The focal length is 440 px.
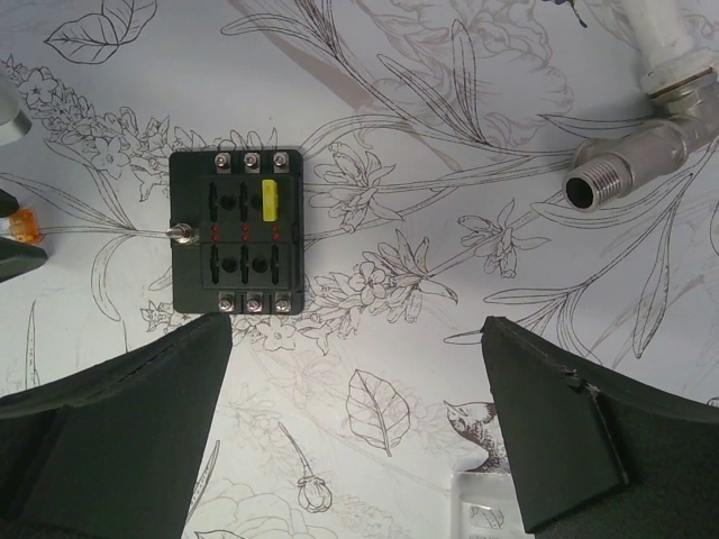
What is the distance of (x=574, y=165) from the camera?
208 mm

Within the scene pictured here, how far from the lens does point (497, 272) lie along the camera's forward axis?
0.227 metres

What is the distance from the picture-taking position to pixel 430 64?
0.726 feet

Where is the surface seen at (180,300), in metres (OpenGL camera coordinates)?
(-0.098, -0.015, -0.236)

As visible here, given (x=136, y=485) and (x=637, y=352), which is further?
(x=637, y=352)

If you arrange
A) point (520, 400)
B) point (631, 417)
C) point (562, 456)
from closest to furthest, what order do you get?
point (631, 417) < point (562, 456) < point (520, 400)

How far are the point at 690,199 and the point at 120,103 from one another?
298mm

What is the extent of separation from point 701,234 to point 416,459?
0.612ft

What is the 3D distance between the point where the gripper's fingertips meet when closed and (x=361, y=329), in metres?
0.087

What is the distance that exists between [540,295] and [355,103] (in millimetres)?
137

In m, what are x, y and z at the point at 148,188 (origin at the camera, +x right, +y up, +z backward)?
(-0.116, 0.045, -0.237)

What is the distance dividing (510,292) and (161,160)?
0.198 metres

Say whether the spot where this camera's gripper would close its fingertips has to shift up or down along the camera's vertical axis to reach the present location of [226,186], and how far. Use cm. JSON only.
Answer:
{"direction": "up", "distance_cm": 5.9}

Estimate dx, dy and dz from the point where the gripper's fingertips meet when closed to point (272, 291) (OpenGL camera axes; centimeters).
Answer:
(-3.9, 0.8, -7.0)

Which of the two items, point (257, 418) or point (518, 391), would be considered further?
point (257, 418)

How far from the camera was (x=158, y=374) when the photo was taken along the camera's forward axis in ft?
0.318

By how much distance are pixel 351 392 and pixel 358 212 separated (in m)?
0.096

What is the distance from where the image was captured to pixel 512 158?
0.222 meters

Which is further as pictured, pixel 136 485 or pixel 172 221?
pixel 172 221

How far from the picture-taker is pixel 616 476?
7.3 centimetres

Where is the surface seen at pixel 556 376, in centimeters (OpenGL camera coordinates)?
(4.2, -2.3, -9.6)

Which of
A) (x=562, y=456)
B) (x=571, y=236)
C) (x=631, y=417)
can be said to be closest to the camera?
(x=631, y=417)

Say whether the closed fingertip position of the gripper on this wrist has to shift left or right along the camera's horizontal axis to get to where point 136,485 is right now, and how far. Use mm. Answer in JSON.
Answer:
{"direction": "left", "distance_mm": 40}

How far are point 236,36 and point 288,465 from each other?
0.759 feet

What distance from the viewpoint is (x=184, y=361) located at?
111 millimetres

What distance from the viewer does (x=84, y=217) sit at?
0.790ft

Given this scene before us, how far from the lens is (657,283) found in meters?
0.222
